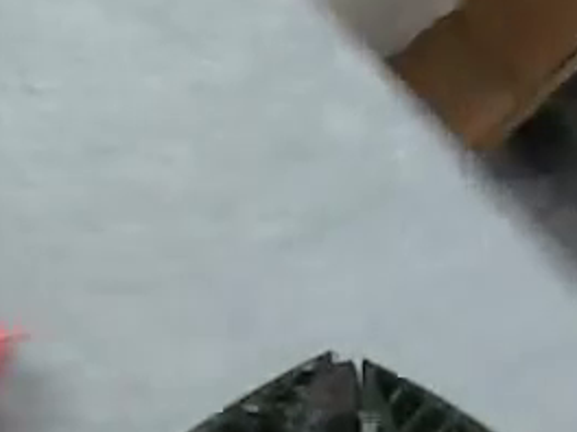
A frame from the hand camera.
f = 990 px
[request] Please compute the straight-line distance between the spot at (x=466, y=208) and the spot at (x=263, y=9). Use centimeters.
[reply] 13.8 cm
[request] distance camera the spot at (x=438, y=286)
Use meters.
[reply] 0.448 m
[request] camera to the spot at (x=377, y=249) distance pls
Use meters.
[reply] 0.447 m
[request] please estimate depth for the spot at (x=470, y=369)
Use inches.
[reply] 17.1 in
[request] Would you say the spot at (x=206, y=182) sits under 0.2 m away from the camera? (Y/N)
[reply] N
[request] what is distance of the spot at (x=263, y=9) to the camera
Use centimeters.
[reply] 48.8 cm
